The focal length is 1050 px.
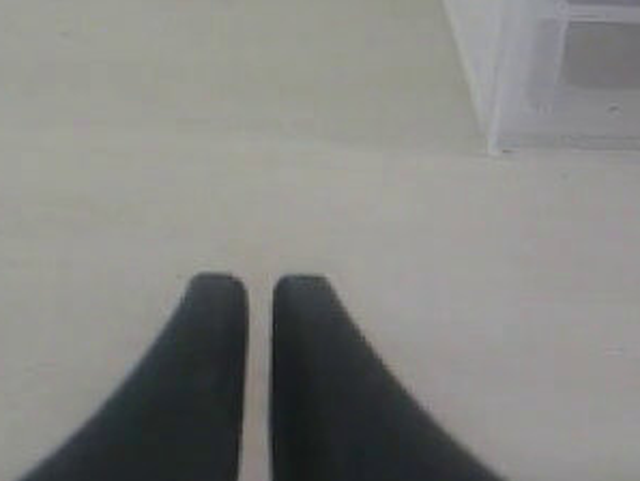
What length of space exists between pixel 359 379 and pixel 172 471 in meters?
0.022

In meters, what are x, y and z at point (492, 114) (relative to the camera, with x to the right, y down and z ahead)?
(0.076, -0.055, 0.463)

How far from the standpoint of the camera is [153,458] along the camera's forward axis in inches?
3.10

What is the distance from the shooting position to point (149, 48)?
528 mm

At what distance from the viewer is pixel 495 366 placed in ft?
1.227

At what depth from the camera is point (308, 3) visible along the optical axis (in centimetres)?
57.3

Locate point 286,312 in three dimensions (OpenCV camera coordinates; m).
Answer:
(-0.003, 0.007, 0.111)

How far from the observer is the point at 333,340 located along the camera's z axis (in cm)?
10.1

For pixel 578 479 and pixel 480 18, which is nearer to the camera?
pixel 578 479

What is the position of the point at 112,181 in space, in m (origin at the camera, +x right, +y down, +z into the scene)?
(-0.087, -0.025, 0.441)

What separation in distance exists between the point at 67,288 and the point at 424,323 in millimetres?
130

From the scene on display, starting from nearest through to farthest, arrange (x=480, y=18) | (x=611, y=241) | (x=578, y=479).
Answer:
(x=578, y=479), (x=611, y=241), (x=480, y=18)

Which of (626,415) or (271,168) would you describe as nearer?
(626,415)

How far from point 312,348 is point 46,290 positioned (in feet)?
1.005

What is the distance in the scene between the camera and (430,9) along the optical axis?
57.6 centimetres

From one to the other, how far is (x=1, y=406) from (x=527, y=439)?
0.168m

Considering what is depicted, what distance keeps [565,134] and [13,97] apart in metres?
0.253

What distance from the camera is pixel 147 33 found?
0.539 m

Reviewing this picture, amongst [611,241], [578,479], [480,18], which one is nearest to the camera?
[578,479]

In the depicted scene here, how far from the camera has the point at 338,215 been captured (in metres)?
0.431

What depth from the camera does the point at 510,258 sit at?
416mm

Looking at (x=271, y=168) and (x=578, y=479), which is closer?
(x=578, y=479)

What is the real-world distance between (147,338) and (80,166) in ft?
0.350
